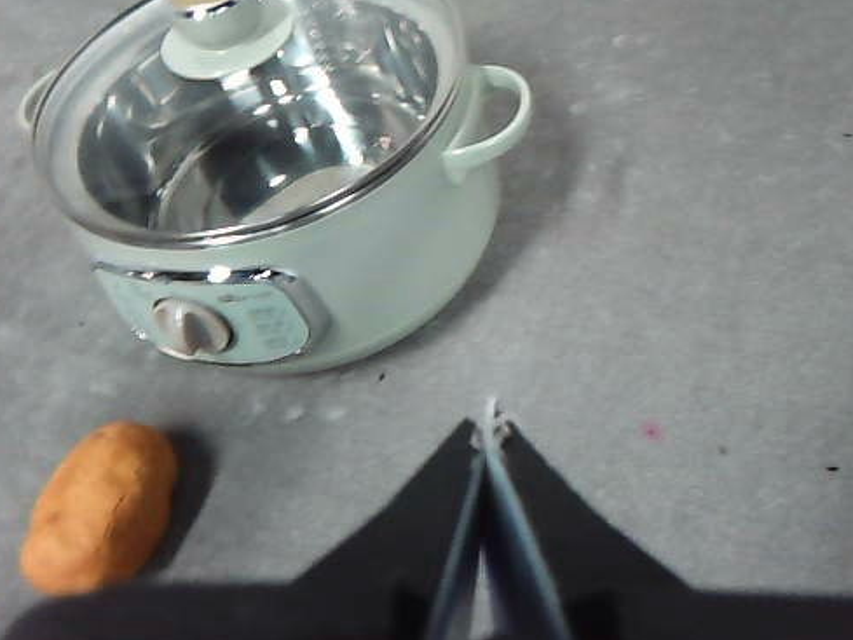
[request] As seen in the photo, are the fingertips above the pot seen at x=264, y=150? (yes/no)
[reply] no
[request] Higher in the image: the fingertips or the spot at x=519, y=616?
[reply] the fingertips
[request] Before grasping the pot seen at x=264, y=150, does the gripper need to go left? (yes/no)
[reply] yes
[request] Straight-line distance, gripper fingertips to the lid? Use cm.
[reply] 42.4 cm
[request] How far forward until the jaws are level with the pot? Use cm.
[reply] 41.4 cm
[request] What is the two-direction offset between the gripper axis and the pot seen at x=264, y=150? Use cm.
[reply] 15.4 cm to the left and 3.6 cm down
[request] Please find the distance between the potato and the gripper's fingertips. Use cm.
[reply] 32.4 cm
